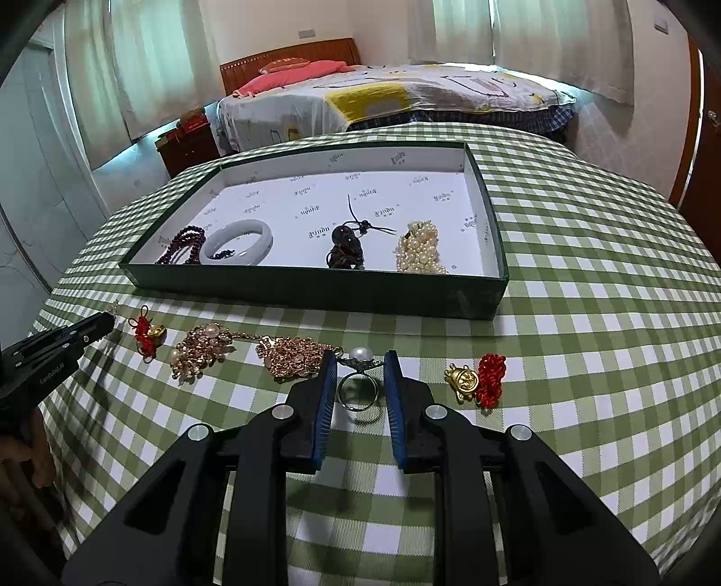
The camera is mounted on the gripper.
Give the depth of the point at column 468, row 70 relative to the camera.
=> Roughly 116.7 cm
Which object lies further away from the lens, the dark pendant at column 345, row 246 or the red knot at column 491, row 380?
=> The dark pendant
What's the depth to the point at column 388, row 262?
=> Roughly 19.4 cm
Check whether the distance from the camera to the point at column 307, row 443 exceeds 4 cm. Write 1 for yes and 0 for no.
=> 1
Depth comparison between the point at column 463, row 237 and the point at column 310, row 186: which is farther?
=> The point at column 310, row 186
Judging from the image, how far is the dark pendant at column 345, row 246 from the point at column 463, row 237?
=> Roughly 9.1 cm
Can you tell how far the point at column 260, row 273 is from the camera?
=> Roughly 15.8 cm
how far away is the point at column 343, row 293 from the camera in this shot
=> Roughly 15.7 cm
